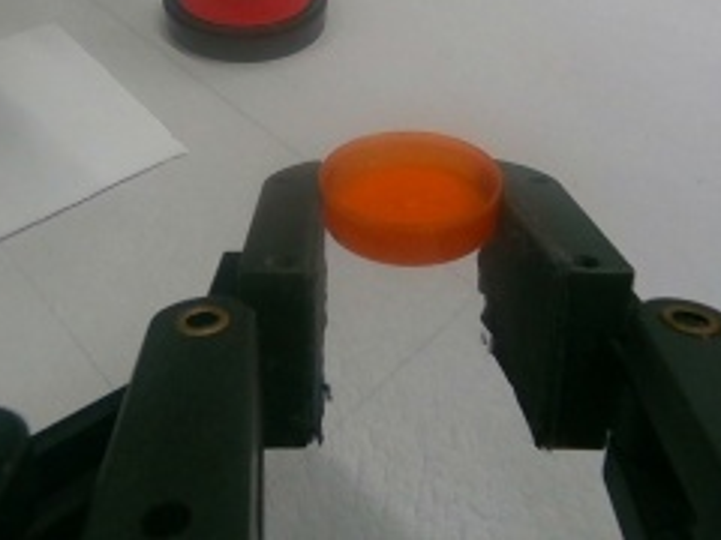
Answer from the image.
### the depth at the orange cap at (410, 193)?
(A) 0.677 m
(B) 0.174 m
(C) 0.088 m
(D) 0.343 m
C

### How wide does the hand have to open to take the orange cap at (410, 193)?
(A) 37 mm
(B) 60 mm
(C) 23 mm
C

